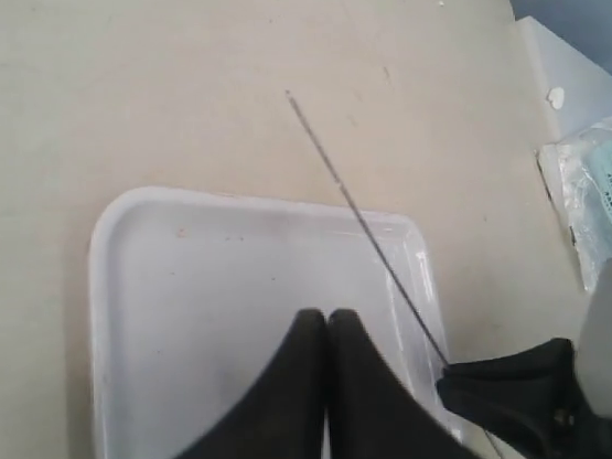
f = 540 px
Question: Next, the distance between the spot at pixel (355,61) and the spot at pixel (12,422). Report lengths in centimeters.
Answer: ~33.1cm

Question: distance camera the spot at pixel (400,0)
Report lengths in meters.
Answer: Depth: 0.514m.

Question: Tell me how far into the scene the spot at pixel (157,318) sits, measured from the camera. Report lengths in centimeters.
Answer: 23.7cm from the camera.

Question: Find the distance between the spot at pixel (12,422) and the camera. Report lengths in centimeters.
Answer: It's 18.9cm away.

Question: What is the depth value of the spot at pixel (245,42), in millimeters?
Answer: It's roughly 326mm from the lens.

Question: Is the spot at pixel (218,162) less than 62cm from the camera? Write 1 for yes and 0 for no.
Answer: 1

